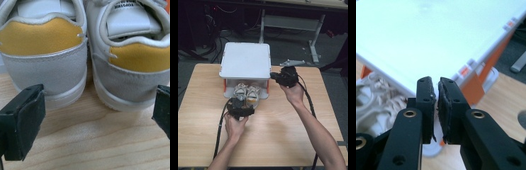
Measured in 3D, the distance from the point at (403, 84) to the point at (416, 49) is 5.7 cm.
Looking through the camera, the point at (416, 49) is about 17.1 cm away.
Between the point at (478, 53) and the point at (403, 84), the object deeper in the scene is the point at (478, 53).
